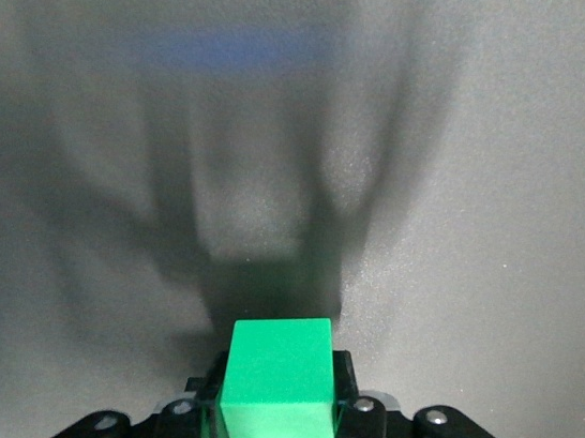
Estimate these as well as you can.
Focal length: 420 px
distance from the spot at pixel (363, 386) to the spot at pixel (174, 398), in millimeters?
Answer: 94
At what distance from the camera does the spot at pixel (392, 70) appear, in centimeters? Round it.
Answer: 11
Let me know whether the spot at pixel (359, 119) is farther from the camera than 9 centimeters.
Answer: yes
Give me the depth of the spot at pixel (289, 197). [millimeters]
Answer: 135
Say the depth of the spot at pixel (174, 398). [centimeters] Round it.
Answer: 12
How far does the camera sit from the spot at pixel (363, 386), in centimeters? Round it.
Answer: 19
